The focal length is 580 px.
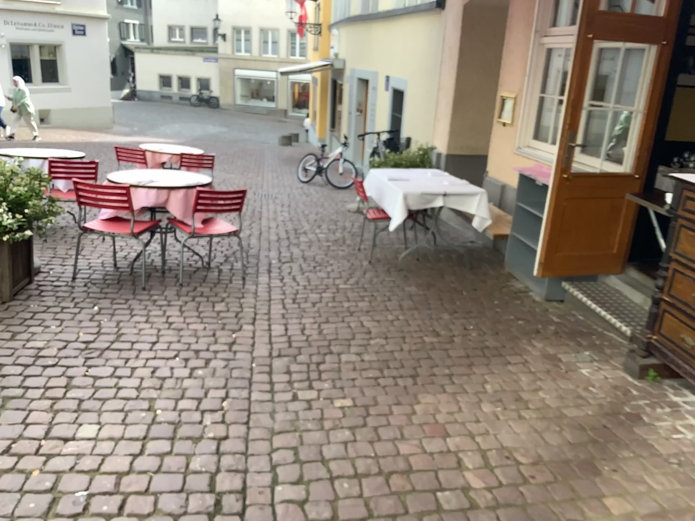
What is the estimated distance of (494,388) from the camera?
292 cm

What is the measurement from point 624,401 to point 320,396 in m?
1.47

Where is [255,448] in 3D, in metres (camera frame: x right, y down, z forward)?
(-0.35, 0.75, 2.33)

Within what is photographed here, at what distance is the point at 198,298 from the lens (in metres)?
4.14

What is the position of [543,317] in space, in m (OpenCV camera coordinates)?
(1.38, 0.39, 4.00)

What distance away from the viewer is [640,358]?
305 centimetres

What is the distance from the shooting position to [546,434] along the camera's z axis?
8.17 ft

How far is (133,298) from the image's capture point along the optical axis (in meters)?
4.01

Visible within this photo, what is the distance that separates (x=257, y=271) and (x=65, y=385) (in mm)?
2332

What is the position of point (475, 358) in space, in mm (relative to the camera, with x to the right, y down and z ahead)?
(749, 548, 3281)

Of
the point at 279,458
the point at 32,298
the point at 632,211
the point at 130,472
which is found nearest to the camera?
the point at 130,472

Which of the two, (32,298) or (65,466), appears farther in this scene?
(32,298)

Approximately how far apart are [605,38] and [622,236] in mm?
1387

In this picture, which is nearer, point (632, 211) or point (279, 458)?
point (279, 458)

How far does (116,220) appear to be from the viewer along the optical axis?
408cm

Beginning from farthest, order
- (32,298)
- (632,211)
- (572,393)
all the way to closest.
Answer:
(632,211), (32,298), (572,393)

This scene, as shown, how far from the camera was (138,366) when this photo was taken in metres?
2.97

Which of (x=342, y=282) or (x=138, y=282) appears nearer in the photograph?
(x=138, y=282)

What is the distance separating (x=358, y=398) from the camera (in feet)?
9.07

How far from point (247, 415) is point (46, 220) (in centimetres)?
205

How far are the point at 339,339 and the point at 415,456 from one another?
1.29 m

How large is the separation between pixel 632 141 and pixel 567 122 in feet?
1.97

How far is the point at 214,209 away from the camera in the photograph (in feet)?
14.7
